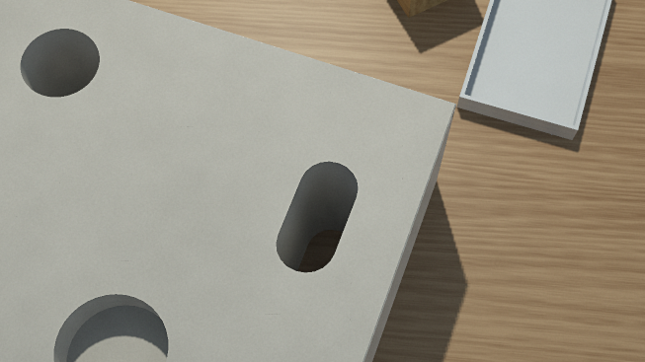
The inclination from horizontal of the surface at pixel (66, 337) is 89°.
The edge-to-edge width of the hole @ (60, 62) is 29 mm.
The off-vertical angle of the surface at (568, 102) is 90°.
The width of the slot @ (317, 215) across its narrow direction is 20 mm.
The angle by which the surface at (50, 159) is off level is 0°.
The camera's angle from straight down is 24°.
